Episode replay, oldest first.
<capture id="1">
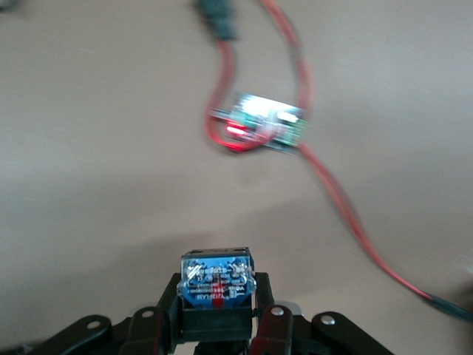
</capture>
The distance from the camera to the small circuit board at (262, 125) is 21.3 cm.
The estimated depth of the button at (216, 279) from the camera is 13.1 cm.
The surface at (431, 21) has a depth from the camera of 23.4 cm.
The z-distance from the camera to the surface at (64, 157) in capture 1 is 20.2 cm.
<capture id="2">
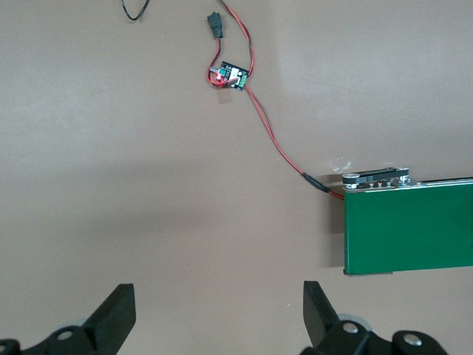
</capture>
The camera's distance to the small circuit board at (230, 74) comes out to 49.1 cm.
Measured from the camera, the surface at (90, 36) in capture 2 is 48.7 cm away.
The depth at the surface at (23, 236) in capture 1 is 20.3 cm.
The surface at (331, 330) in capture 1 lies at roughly 10.2 cm from the camera.
